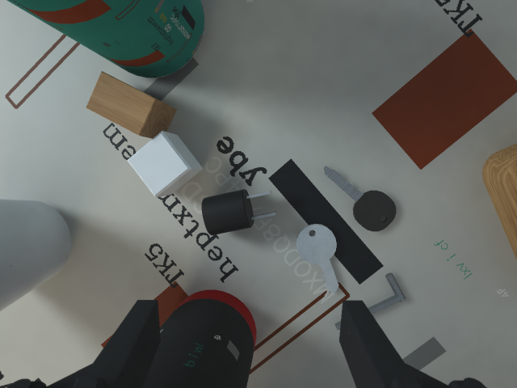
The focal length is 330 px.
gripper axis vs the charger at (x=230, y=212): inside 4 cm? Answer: Yes
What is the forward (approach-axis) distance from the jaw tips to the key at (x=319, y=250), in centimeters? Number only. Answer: 8.5
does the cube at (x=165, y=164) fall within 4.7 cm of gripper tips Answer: No
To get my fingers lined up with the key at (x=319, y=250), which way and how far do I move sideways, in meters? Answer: 0.042 to the right
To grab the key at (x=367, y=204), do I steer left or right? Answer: right
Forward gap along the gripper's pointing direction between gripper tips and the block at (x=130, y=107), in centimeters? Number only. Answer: 8.4
